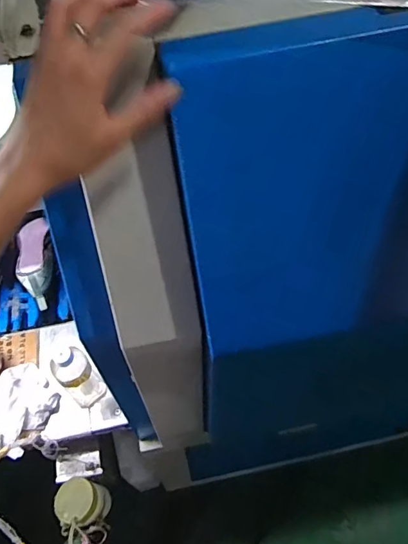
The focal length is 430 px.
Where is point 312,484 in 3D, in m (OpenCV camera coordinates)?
(0.329, 0.654, 1.390)

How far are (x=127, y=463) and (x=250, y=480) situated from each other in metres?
0.443

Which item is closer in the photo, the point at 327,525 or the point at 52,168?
the point at 52,168

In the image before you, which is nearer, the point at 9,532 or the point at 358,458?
the point at 9,532

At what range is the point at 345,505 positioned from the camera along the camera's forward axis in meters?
1.338

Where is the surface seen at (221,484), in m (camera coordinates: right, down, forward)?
(0.050, 0.686, 1.431)

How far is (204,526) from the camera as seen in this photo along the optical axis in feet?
4.575

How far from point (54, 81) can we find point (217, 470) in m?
1.301

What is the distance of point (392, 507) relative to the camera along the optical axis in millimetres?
1294

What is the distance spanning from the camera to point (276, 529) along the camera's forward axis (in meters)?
1.398

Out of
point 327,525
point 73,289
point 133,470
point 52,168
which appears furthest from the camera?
point 327,525

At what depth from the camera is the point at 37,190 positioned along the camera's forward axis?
11.08 inches

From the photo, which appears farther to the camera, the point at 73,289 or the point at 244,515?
the point at 244,515

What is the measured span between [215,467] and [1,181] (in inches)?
49.57

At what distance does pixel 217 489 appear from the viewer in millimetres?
1420

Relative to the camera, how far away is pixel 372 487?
1325 mm

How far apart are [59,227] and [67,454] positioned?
598mm

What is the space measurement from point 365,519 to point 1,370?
3.657 ft

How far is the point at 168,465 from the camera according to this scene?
4.031 ft

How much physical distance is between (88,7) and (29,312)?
2.636 ft

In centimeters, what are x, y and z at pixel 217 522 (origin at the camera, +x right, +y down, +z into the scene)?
(3.6, 79.0, 140.3)

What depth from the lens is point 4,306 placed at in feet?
3.165

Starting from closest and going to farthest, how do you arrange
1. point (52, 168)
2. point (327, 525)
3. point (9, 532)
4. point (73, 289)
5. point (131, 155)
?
1. point (52, 168)
2. point (131, 155)
3. point (73, 289)
4. point (9, 532)
5. point (327, 525)
